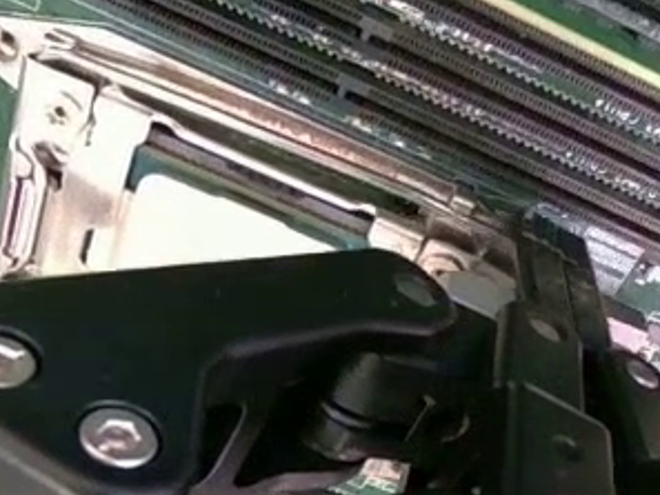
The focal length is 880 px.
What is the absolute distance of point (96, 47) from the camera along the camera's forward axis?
15.1 cm

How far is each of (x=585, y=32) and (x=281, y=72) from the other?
48 millimetres

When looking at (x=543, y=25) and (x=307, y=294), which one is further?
(x=543, y=25)

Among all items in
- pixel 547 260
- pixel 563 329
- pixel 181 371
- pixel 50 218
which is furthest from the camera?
pixel 50 218

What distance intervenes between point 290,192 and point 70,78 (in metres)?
0.039

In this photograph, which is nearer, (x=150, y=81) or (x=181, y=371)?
(x=181, y=371)

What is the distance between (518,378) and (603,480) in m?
0.019

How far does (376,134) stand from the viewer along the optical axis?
0.491ft

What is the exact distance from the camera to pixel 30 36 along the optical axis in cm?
15.3

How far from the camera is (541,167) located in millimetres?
144

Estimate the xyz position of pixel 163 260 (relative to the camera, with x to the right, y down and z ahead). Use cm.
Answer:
(-2.9, 0.3, 16.4)

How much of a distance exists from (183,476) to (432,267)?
0.089 meters

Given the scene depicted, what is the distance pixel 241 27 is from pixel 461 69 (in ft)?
0.114

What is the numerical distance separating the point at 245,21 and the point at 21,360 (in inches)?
3.10

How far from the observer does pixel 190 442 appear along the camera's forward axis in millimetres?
77

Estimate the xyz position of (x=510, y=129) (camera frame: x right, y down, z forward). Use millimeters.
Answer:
(30, -20, 145)

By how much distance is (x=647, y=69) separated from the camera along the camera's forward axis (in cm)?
13.4

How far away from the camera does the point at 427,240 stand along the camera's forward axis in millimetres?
154

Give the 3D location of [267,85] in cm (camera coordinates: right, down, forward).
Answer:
(-0.9, -2.6, 14.8)

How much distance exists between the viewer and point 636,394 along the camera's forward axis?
114 mm

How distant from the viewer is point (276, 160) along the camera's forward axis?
0.504 feet

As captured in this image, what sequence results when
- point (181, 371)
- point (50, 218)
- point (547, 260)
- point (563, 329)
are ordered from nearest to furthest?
point (181, 371) → point (563, 329) → point (547, 260) → point (50, 218)

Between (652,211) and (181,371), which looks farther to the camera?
(652,211)
